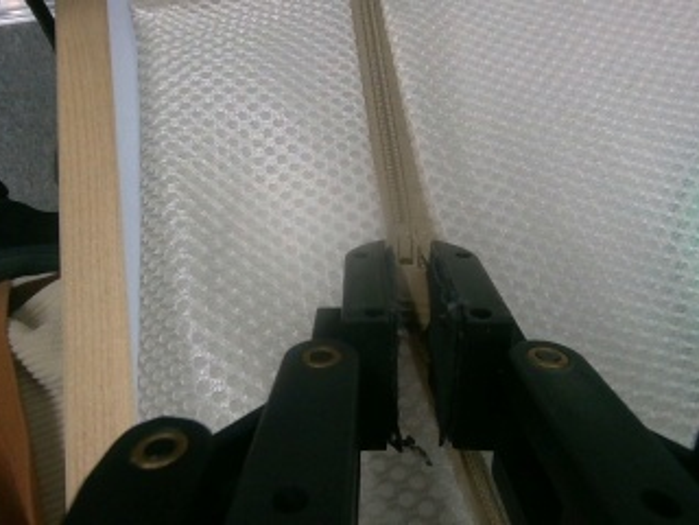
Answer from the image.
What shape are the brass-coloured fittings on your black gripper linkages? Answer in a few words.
Round, like rings
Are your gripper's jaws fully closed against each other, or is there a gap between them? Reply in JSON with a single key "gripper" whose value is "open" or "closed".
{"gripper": "open"}
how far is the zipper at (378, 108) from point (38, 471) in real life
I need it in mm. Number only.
169
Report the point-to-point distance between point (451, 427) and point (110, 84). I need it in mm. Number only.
165
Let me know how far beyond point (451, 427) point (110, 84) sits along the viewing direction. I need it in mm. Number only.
92
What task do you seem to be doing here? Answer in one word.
Zipping
